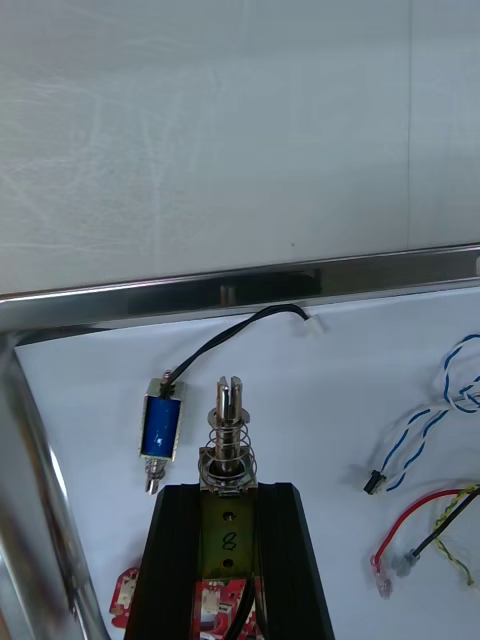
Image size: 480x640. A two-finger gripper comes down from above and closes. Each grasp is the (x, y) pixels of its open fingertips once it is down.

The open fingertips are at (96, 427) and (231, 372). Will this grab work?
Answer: Yes

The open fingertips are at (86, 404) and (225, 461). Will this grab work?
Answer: Yes

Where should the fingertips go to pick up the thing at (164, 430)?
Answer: [[119, 383], [212, 408]]

